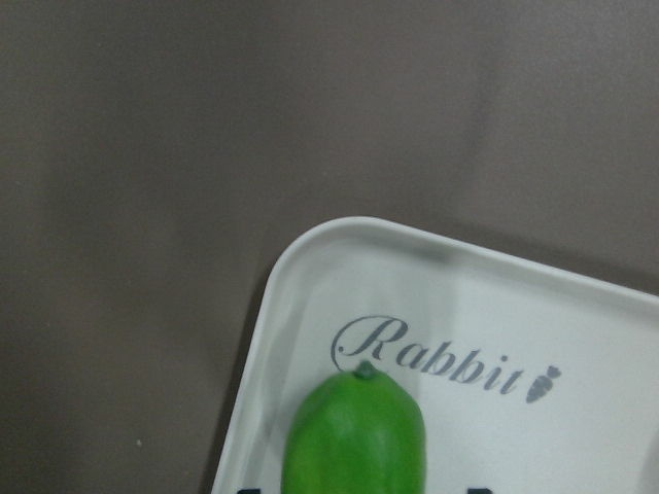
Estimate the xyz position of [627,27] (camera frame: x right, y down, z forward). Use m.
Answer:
(0.109, -0.081, 0.174)

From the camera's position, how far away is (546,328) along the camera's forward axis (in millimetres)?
185

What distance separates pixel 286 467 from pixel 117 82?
156 millimetres

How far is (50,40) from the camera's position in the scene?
183mm

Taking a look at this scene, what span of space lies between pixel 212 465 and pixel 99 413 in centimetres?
5.2

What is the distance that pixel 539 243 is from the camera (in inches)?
7.20

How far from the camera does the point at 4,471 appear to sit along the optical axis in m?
0.202

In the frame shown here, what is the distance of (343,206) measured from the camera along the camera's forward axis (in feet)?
0.606

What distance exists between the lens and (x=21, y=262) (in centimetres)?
19.2

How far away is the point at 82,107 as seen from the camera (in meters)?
0.185

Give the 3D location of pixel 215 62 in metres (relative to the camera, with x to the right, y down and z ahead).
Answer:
(-0.043, -0.071, 0.181)

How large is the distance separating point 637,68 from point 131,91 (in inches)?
7.46

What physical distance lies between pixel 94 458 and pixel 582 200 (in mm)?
222

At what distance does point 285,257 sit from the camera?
172mm

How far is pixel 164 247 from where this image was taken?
0.620ft

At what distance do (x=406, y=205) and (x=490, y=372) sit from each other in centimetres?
7.3

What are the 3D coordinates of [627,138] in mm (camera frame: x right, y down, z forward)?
(111, -41, 178)

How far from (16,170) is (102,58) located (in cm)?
5.6
